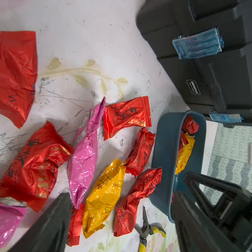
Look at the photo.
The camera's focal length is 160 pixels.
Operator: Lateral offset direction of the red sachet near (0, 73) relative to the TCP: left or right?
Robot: left
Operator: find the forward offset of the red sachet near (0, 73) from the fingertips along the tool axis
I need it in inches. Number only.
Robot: 3
